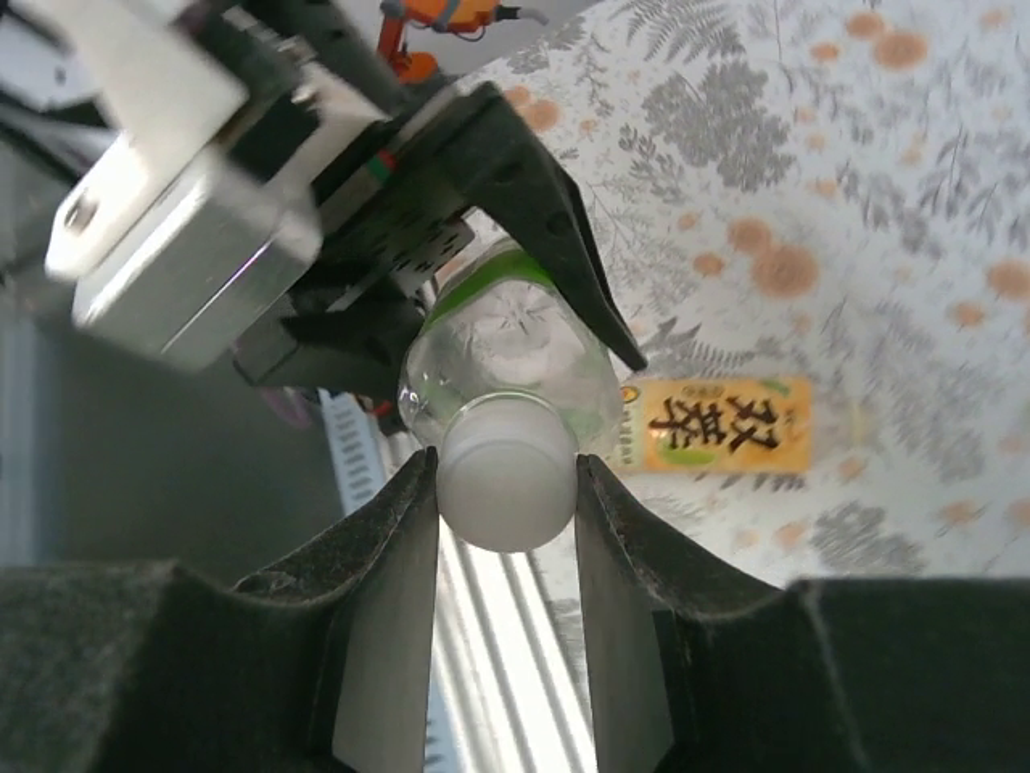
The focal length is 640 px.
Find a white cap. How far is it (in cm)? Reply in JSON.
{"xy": [507, 475], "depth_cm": 13.6}
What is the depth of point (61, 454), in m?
0.645
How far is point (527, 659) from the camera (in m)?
0.430
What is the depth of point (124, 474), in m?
0.608
